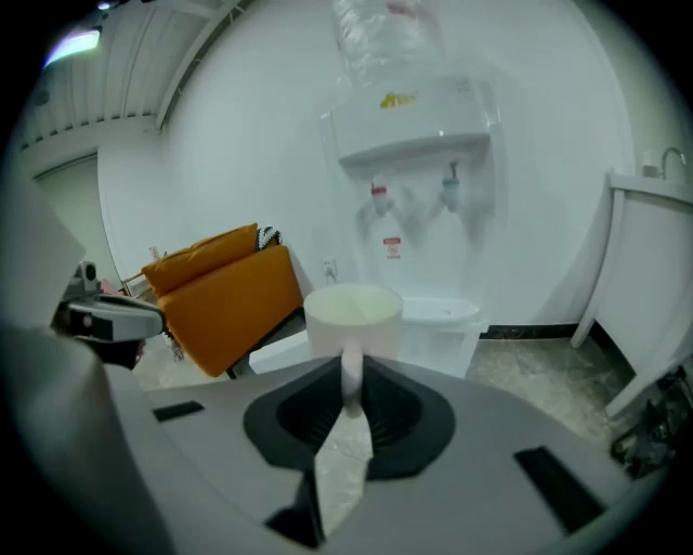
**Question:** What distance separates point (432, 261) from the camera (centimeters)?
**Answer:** 29.1 cm, roughly.

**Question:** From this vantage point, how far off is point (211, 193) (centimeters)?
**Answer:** Looks like 102.9 cm.

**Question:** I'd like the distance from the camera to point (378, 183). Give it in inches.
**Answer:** 9.2 in.

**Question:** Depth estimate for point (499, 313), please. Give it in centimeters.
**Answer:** 57.3 cm or so.

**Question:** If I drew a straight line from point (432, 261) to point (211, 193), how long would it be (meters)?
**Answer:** Estimated: 1.637 m.

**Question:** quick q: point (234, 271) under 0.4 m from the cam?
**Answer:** no

